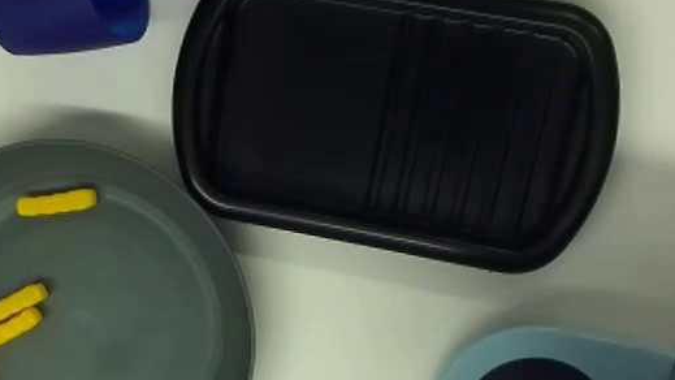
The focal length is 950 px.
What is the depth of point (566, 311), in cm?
59.1
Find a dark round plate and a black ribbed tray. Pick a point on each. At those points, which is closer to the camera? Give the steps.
Dark round plate: pixel (133, 358), depth ≈ 65.6 cm
Black ribbed tray: pixel (398, 104), depth ≈ 57.2 cm
Depths: 57.2 < 65.6
Closer to the camera: black ribbed tray
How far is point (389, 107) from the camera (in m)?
0.574
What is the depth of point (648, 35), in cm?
54.2
